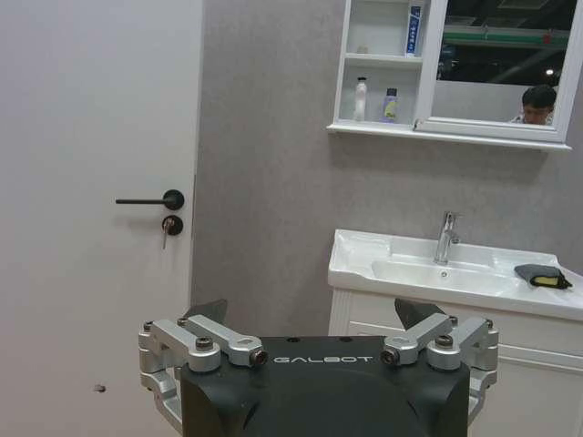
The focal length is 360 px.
### Which one is more distant from the lens: the towel @ (542, 273) or pixel (106, 364)?
the towel @ (542, 273)

### distance camera pixel (361, 233)
No need to be exact.
40 cm

### need distance the towel @ (542, 273) to pixel (314, 218)
No need to be exact.
23 cm

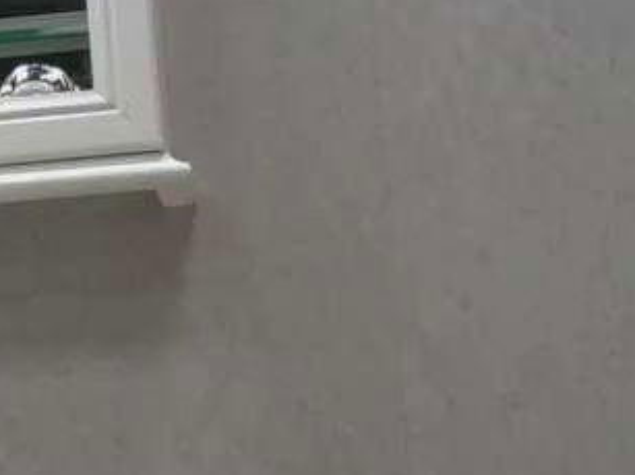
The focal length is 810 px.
### Which one is more distant from the lens: pixel (470, 23) or pixel (23, 197)?
pixel (470, 23)

### distance camera pixel (584, 102)
No need to be exact.
74 cm

### need distance pixel (584, 102) to pixel (137, 104)
No need to be exact.
38 cm

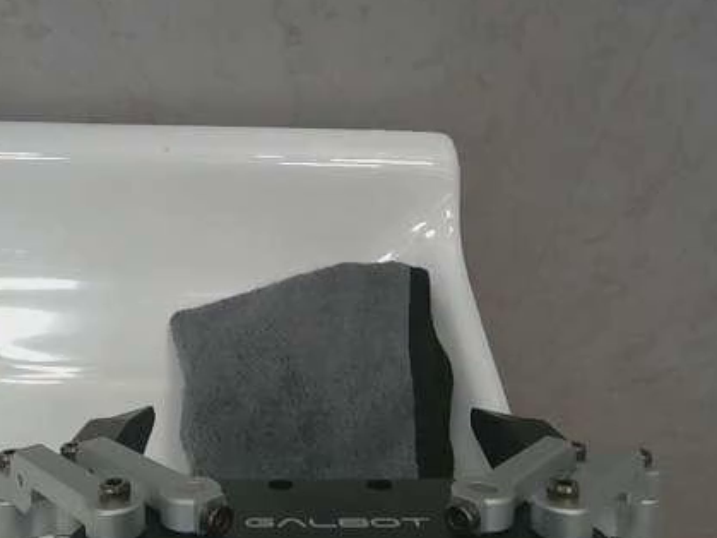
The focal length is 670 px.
### Which one is more distant from the lens: the towel @ (308, 394) or pixel (243, 84)?
pixel (243, 84)

### distance camera pixel (420, 463)
No need to be exact.
20 cm

### need distance pixel (62, 115) to the towel @ (308, 394)
No need to be exact.
15 cm

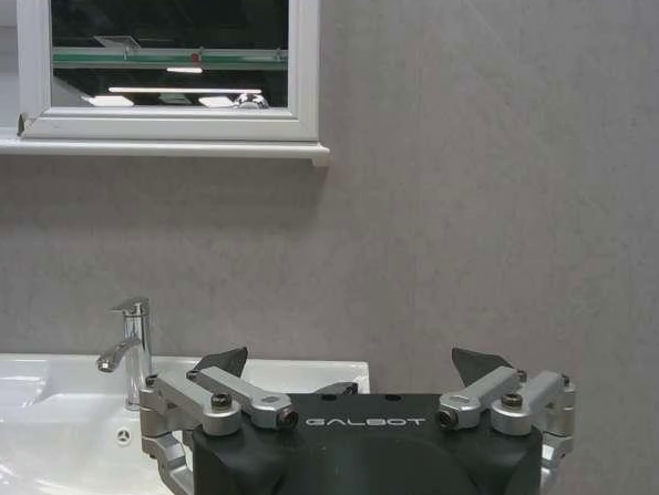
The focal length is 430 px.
### distance camera the chrome tap @ (131, 337)
No need to be exact.
72 cm

### need distance the chrome tap @ (131, 337) to pixel (626, 70)
No need to be exact.
99 cm

